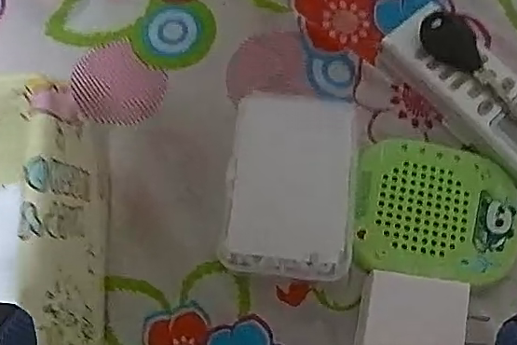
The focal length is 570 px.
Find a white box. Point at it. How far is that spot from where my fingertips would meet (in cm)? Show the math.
Where the fingertips would meet: pixel (260, 296), depth ≈ 13.1 cm
White box: pixel (292, 186), depth ≈ 25.1 cm
Ahead = object depth - fingertip depth = 25.1 - 13.1 = 12.0 cm
Right of the fingertips ≈ 1.4 cm
Down from the fingertips ≈ -1.7 cm
Distance = sqrt(ahead^2 + right^2 + down^2) = sqrt(12.0^2 + 1.4^2 + (-1.7)^2) = 12.2 cm
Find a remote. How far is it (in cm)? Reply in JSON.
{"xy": [481, 98], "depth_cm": 28.5}
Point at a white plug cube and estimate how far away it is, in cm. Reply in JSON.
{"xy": [413, 319], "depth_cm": 23.3}
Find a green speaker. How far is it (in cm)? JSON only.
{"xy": [436, 213], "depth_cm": 27.1}
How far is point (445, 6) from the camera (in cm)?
33.4
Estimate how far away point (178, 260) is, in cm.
26.4
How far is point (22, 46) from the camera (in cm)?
31.3
